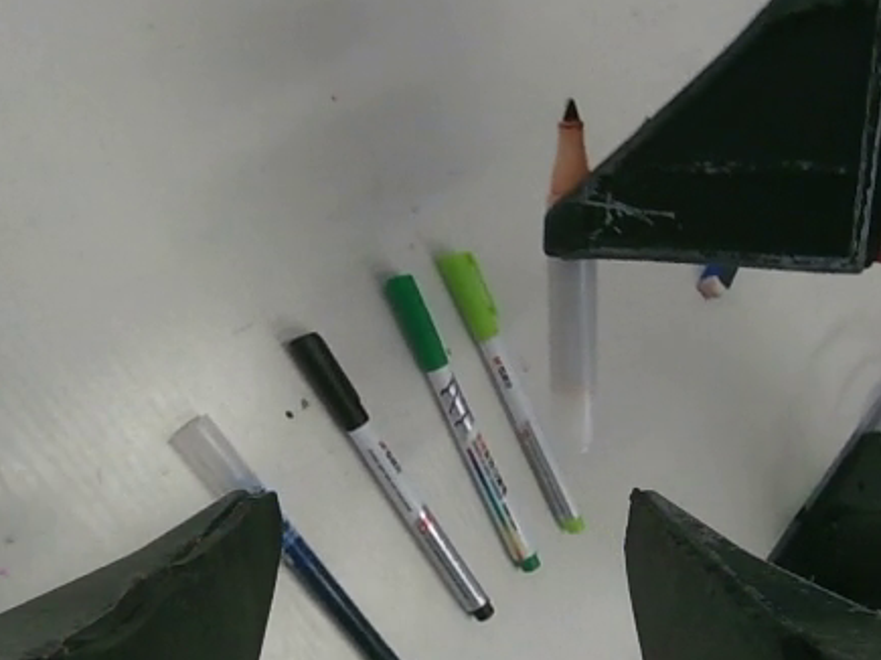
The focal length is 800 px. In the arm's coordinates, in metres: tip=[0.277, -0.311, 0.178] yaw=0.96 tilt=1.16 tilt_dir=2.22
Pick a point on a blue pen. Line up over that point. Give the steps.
Blue pen: at (201, 444)
Spot straight below the gripper: (193, 530)
Offset right in the image ~ -0.001 m
Offset up in the image ~ 0.030 m
Image right, in the arm's axes = (cos(yaw), sin(yaw)) = (cos(0.96), sin(0.96)) = (0.574, 0.819)
Image up, in the arm's axes = (-sin(yaw), cos(yaw)) = (-0.819, 0.574)
Move = offset right * image right + offset up * image up = -0.001 * (0.574, 0.819) + 0.030 * (-0.819, 0.574) = (-0.025, 0.016) m
New position = tip + move = (0.277, -0.311) + (-0.025, 0.016) = (0.252, -0.295) m
Distance to move = sqrt((-0.025)**2 + 0.016**2) = 0.030 m
Already lined up (within 0.02 m)? 0.030 >= 0.02, so no
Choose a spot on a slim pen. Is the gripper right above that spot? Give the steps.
Slim pen: at (310, 353)
Spot straight below the gripper: (193, 530)
Offset right in the image ~ 0.036 m
Offset up in the image ~ 0.067 m
Image right, in the arm's axes = (cos(yaw), sin(yaw)) = (cos(0.96), sin(0.96)) = (0.574, 0.819)
Image up, in the arm's axes = (-sin(yaw), cos(yaw)) = (-0.819, 0.574)
Move = offset right * image right + offset up * image up = 0.036 * (0.574, 0.819) + 0.067 * (-0.819, 0.574) = (-0.034, 0.068) m
New position = tip + move = (0.277, -0.311) + (-0.034, 0.068) = (0.243, -0.243) m
Distance to move = sqrt((-0.034)**2 + 0.068**2) = 0.076 m
Lined up (within 0.02 m)? 0.076 >= 0.02, so no
